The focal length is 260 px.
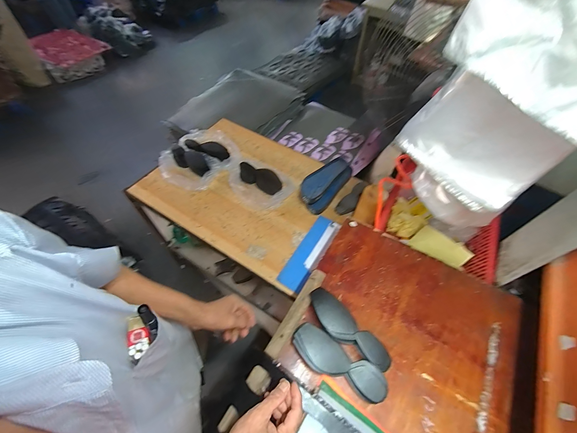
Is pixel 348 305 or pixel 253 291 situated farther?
pixel 253 291

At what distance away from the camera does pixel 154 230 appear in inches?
72.65

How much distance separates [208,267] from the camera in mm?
1401

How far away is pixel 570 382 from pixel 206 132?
1393mm

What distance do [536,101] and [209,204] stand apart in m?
1.017

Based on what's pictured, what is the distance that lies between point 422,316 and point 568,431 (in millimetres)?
267

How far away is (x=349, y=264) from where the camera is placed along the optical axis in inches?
27.56

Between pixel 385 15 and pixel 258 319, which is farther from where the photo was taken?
pixel 385 15

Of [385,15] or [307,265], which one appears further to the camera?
[385,15]

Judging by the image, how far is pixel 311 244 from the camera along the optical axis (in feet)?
3.165

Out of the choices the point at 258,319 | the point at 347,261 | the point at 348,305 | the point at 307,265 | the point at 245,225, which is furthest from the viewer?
the point at 258,319

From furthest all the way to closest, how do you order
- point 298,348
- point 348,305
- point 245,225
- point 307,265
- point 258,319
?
point 258,319 > point 245,225 > point 307,265 > point 348,305 > point 298,348

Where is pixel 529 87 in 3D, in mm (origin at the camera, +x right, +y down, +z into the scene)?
(247, -132, 269)

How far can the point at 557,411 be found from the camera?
1.372ft

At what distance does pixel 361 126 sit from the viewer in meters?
2.580

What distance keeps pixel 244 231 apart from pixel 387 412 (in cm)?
68.6

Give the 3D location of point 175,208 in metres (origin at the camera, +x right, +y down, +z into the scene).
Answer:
(-0.458, -0.032, 1.062)

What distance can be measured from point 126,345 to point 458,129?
557 millimetres

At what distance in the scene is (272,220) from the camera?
40.66 inches

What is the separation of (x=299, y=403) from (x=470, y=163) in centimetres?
46.2

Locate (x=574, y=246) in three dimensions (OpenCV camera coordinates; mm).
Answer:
(575, 61, 529)

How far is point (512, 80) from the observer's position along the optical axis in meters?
0.279

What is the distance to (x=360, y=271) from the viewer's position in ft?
2.260
